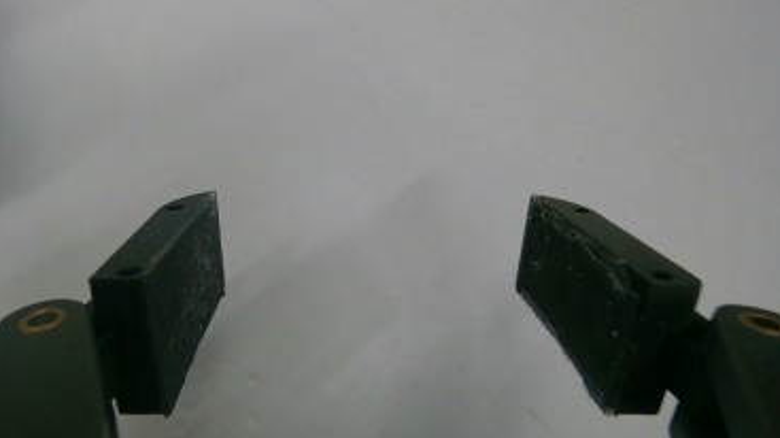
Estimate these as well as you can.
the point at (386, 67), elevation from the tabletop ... 0.00 metres
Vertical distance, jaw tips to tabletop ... 0.03 metres
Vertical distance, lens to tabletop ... 0.12 metres
